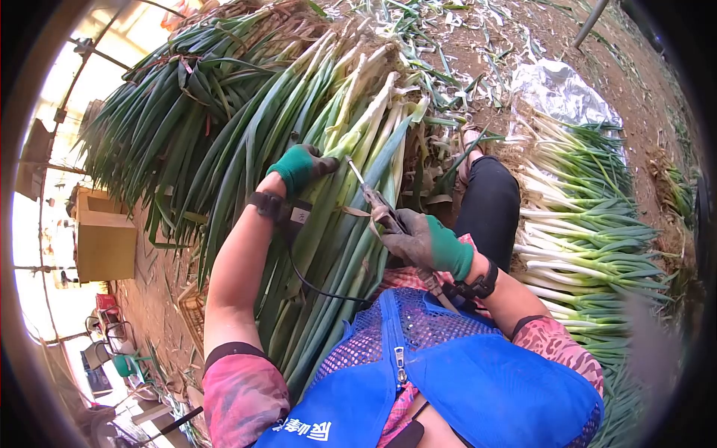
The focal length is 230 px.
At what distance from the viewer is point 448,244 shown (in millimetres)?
307

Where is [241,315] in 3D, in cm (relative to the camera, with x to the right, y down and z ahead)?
(-16.4, 11.6, 26.3)

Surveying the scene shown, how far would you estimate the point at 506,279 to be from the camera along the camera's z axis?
0.984ft

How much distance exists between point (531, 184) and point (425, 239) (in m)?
0.649

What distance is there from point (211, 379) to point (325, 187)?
359 millimetres

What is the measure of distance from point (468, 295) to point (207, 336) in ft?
1.270

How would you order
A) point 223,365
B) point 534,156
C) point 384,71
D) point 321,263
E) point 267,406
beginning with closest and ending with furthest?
point 267,406
point 223,365
point 321,263
point 384,71
point 534,156

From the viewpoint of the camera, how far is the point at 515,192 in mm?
404

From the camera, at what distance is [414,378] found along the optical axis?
18.7 centimetres

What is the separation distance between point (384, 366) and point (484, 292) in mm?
191

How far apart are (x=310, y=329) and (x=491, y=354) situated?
0.917 ft

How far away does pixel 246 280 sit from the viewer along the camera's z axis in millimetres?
277

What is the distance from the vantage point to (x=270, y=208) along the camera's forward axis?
11.89 inches

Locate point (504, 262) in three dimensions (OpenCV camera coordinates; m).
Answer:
(0.290, 0.066, 0.406)

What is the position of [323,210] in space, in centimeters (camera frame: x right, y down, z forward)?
(-7.3, -3.6, 41.5)

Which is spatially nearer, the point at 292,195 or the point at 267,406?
the point at 267,406

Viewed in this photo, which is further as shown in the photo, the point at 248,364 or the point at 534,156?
the point at 534,156

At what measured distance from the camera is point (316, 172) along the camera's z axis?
362mm

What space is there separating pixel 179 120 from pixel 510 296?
80.6cm

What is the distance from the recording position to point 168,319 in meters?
1.166

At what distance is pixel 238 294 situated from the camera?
264mm

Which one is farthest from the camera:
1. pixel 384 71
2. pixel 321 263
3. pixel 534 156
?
pixel 534 156
